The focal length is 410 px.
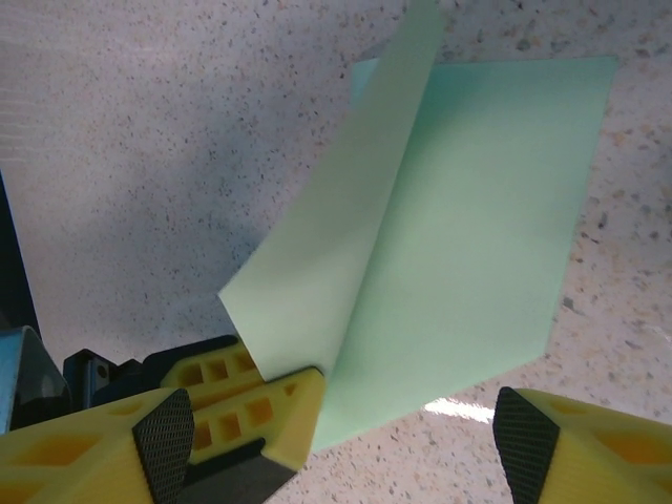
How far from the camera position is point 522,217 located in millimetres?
139

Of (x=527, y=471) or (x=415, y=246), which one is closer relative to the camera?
(x=527, y=471)

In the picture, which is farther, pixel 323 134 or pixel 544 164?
pixel 323 134

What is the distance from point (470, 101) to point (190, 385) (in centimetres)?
15.2

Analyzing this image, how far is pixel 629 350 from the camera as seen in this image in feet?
0.412

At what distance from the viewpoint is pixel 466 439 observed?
169 millimetres

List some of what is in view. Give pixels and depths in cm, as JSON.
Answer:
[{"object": "sheet", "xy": [483, 231], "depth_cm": 14.9}]

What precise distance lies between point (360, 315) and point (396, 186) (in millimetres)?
63

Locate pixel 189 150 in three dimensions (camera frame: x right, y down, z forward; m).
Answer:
(-0.095, -0.068, 0.263)

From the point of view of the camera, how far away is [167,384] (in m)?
0.164

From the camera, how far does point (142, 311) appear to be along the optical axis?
1.169 ft

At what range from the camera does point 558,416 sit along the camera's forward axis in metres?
0.074

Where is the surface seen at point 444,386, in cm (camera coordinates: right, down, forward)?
(4.5, 5.4, 17.1)

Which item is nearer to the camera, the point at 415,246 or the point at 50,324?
the point at 415,246

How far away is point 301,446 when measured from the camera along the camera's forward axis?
0.521 feet

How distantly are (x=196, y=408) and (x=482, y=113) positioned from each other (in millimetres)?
154

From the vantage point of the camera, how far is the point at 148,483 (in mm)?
75

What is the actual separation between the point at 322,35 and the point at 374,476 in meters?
0.212
